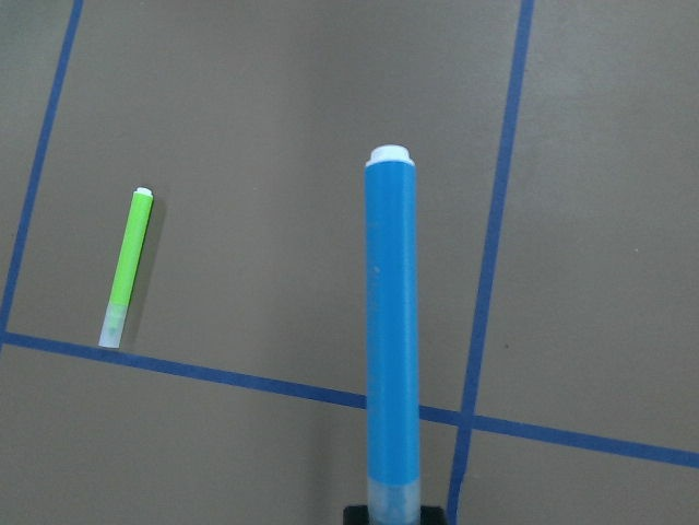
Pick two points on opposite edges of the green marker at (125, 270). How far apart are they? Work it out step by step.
Physical size ~ 13.1 cm
Edge pixels: (108, 346), (145, 189)
Size in pixels = sqrt((145 - 108)**2 + (346 - 189)**2) = 161 px
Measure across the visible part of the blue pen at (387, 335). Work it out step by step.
Physical size ~ 1.4 cm
Edge pixels: (367, 335), (416, 335)
Size in pixels = 416 - 367 = 49 px
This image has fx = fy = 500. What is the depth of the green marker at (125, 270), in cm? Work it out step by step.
Depth = focal length * physical size / size in pixels = 500 * 13.1 / 161 = 40.7 cm
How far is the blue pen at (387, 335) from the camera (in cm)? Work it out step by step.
Depth = focal length * physical size / size in pixels = 500 * 1.4 / 49 = 14.3 cm
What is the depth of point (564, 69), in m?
0.391
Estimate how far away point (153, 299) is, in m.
0.414
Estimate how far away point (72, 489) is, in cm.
40.1
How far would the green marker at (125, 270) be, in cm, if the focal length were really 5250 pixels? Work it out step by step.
Depth = focal length * physical size / size in pixels = 5250 * 13.1 / 161 = 427.2 cm
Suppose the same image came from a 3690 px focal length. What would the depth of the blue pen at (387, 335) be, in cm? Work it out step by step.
Depth = focal length * physical size / size in pixels = 3690 * 1.4 / 49 = 105.4 cm
